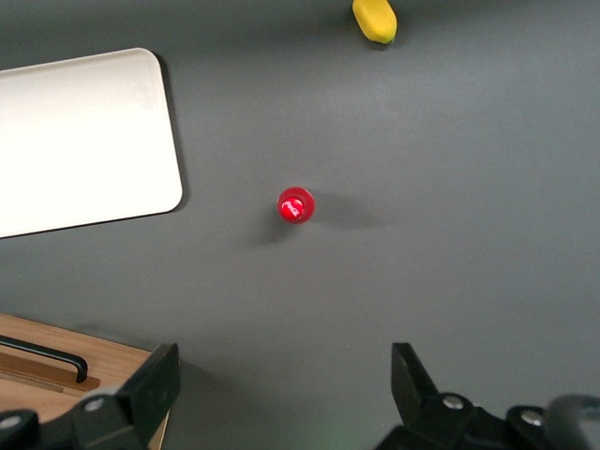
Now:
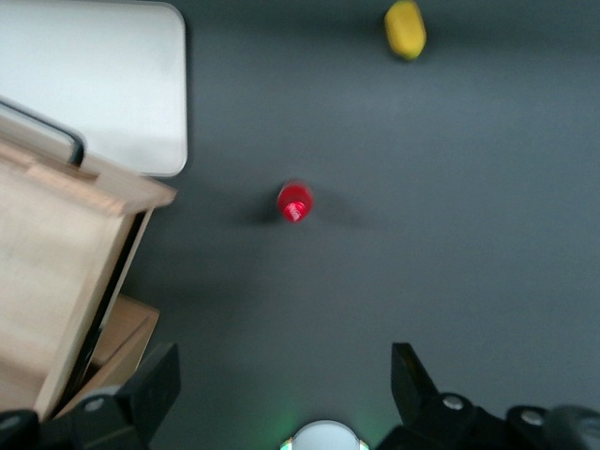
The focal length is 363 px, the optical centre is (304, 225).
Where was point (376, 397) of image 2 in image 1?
hidden
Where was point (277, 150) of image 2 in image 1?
[271, 163]
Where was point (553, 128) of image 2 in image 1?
[558, 79]
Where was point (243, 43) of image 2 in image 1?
[218, 66]
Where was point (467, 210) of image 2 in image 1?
[486, 184]
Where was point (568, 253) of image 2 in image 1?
out of view
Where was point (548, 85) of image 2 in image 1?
[539, 37]
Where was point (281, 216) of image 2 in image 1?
[289, 230]
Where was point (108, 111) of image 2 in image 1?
[100, 159]
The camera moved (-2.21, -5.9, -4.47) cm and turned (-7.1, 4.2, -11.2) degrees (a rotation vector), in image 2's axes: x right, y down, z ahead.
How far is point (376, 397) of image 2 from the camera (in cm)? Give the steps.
Same point in image 1: hidden, so can't triangulate
Estimated depth ~ 72.6 cm
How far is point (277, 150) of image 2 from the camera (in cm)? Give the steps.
Same point in image 1: (271, 163)
Lens distortion: small
Corrected for the turn = (271, 163) rotated by (7.1, -4.2, 11.2) degrees = (260, 107)
Disparity in y = 107 - 150 = -43 px
Pixels from centre = 107 - 225 = -118 px
Depth = (focal length * move down - pixels from centre * move ahead) / disparity = (363 * (-5.9) - (-118) * (-4.47)) / (-43) = (-2141.7 - 527.46) / (-43) = -2669.16 / (-43) = 62.1 cm
